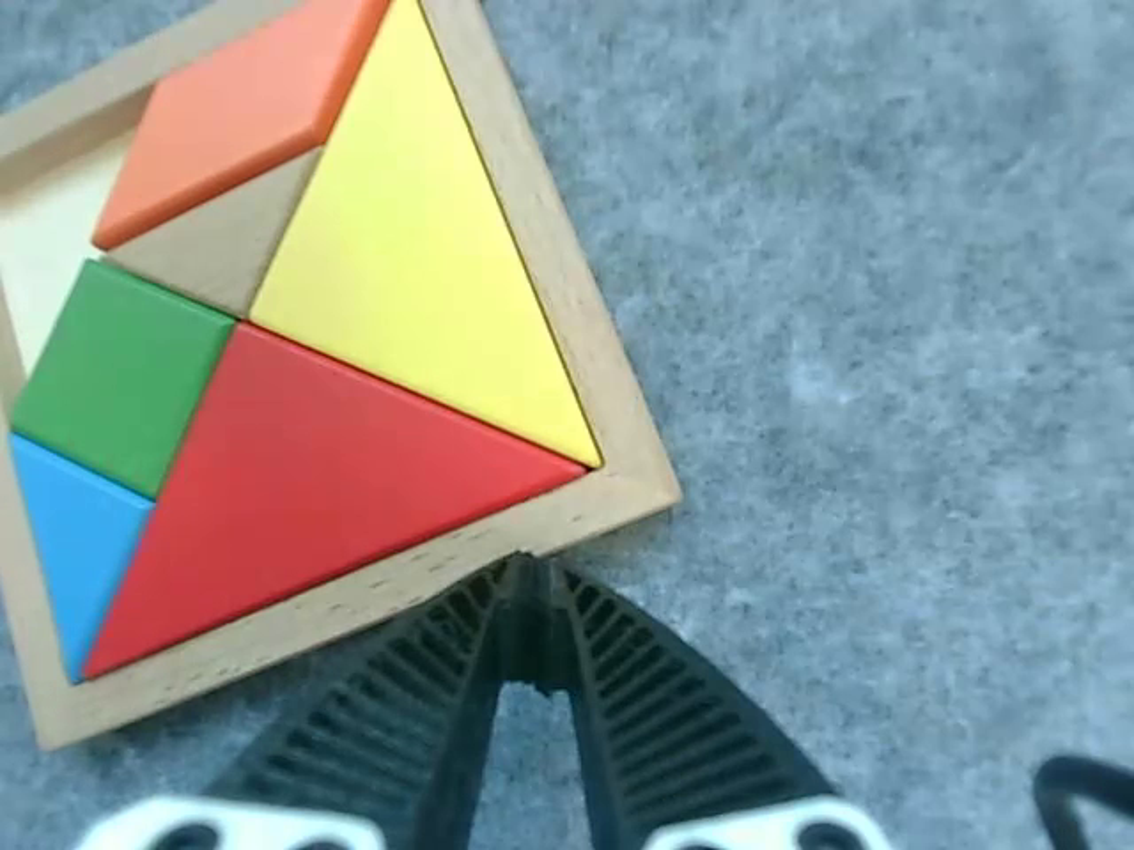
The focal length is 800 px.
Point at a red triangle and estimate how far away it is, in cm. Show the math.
Location: (312, 468)
Edge pixels: (236, 332), (336, 574)
Span in pixels = √((336 - 236)² + (574 - 332)²) = 262 px
True span ≈ 4.6 cm
Distance = focal length · true span / span in pixels = 800 · 4.6 / 262 = 14.0 cm
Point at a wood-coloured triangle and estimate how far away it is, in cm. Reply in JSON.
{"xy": [209, 252], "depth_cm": 14.4}
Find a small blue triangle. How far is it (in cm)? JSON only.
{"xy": [89, 521], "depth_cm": 14.2}
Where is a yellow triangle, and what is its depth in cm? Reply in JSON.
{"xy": [396, 273], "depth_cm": 13.9}
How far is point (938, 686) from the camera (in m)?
0.125
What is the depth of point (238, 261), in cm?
14.3
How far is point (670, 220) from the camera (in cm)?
14.1
